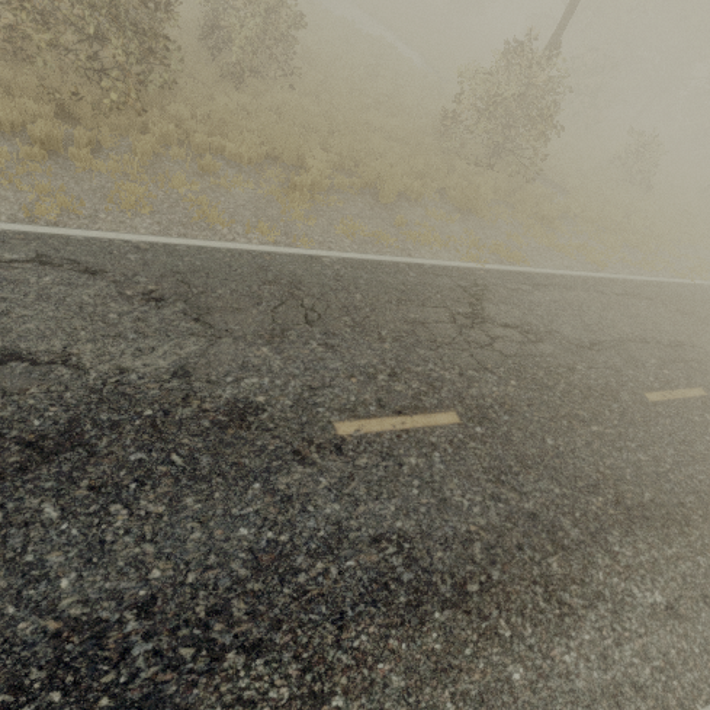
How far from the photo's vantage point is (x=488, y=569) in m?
4.90

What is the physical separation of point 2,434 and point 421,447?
4266mm

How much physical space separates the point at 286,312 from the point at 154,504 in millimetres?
3171

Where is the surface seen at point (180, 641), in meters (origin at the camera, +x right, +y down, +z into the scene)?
(-1.34, 2.20, 3.64)

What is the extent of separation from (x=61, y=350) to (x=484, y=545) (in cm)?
500

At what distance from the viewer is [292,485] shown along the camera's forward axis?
478cm

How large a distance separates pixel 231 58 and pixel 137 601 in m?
12.5

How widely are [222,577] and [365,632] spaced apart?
52.4 inches

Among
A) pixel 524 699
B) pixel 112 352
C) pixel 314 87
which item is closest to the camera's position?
pixel 524 699

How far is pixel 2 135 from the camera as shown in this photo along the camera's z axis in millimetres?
7649

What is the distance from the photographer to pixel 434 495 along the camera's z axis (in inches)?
207

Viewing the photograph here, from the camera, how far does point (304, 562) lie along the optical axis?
4321mm

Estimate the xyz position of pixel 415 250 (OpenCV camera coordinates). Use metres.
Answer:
(1.25, -2.15, 9.47)

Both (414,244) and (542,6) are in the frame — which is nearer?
(414,244)

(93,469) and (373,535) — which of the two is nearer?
(93,469)

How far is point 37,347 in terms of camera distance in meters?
4.90

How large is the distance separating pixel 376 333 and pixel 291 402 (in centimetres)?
198

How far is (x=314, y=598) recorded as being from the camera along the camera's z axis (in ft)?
13.6

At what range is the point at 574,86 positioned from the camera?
22018 millimetres

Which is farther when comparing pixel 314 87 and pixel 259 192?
pixel 314 87

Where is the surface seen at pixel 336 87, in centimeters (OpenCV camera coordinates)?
(-59, -833, 1426)

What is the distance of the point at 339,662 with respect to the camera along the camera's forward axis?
12.8 feet

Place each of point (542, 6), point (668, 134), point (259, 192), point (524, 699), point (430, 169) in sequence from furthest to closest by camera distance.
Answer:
point (542, 6) → point (668, 134) → point (430, 169) → point (259, 192) → point (524, 699)
